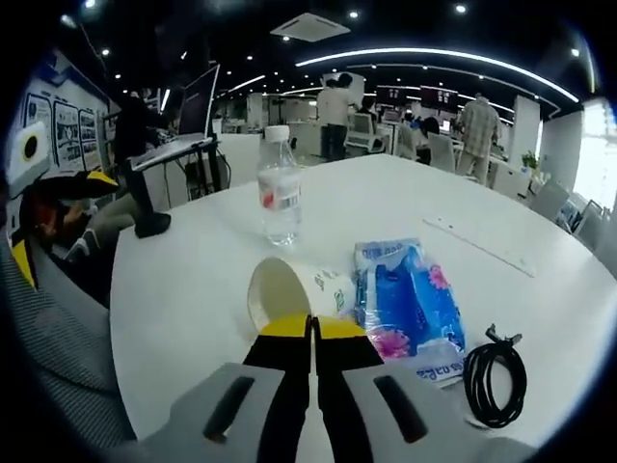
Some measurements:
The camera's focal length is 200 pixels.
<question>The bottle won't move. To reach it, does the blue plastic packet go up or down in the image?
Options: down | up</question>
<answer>up</answer>
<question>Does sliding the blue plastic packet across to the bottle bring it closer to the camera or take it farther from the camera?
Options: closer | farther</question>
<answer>farther</answer>
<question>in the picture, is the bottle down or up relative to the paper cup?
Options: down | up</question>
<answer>up</answer>
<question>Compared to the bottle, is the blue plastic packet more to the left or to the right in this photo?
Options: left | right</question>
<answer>right</answer>
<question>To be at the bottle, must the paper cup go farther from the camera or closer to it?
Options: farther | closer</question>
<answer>farther</answer>
